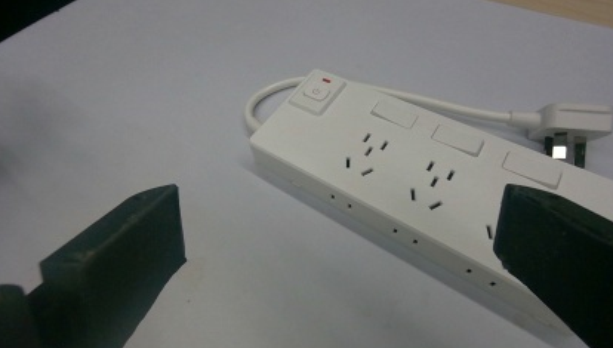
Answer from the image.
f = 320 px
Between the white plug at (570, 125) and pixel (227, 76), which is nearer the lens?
the white plug at (570, 125)
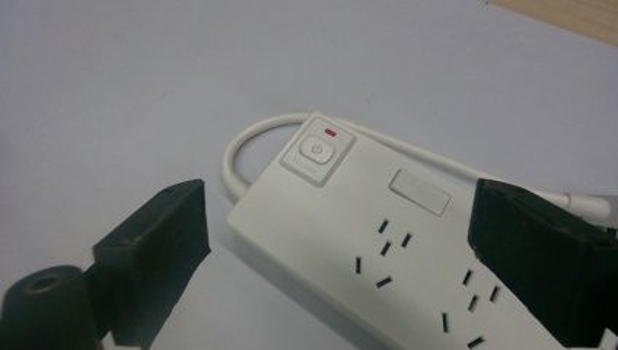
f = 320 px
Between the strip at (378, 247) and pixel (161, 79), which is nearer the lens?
the strip at (378, 247)
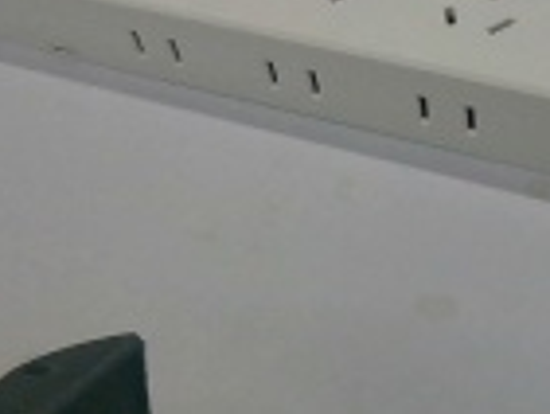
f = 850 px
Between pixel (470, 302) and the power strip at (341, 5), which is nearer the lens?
pixel (470, 302)
